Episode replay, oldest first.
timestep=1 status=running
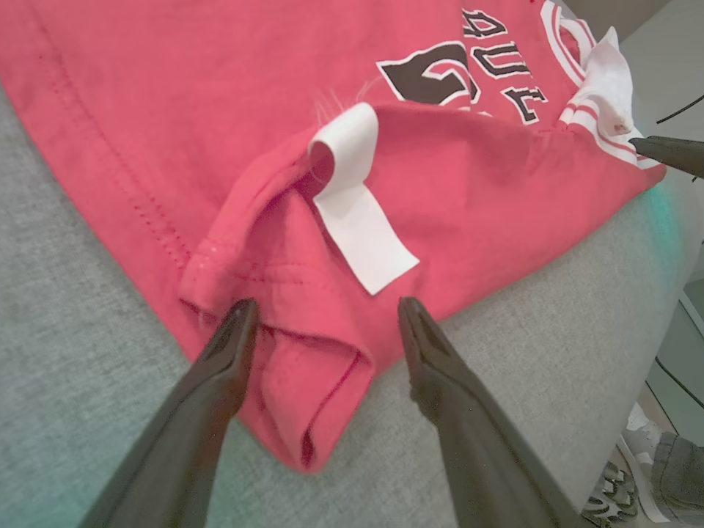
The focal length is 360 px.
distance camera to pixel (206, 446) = 65mm
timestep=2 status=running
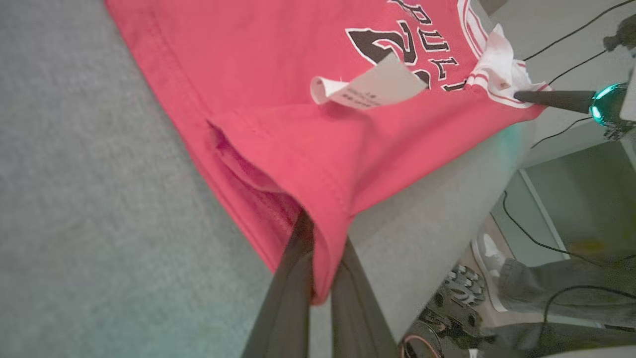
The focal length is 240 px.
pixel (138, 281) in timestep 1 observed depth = 92mm
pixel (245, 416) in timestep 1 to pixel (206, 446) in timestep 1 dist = 29mm
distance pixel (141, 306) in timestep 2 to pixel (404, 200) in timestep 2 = 177mm
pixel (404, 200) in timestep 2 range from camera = 195mm
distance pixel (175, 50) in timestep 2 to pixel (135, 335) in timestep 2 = 131mm
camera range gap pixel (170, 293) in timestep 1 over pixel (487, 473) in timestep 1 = 34mm
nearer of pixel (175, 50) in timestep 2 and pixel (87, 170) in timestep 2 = pixel (87, 170) in timestep 2
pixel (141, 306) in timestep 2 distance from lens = 96mm
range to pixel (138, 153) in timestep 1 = 104mm
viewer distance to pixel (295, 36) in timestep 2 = 159mm
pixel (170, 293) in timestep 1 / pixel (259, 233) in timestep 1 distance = 31mm
